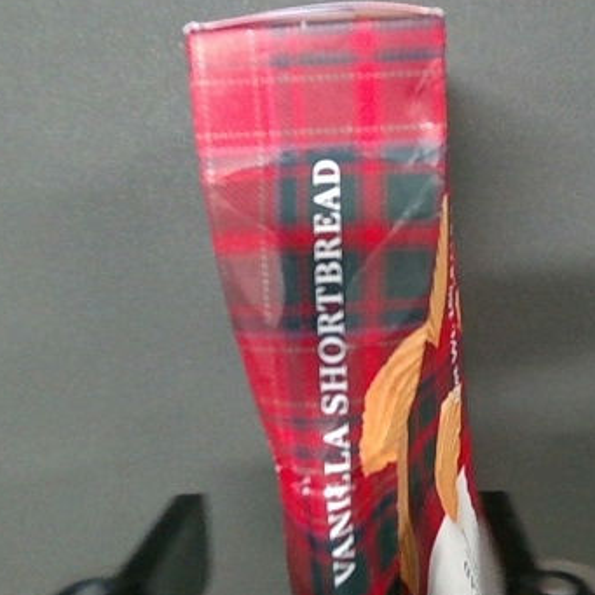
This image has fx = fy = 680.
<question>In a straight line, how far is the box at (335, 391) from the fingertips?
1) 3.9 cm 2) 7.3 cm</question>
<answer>2</answer>
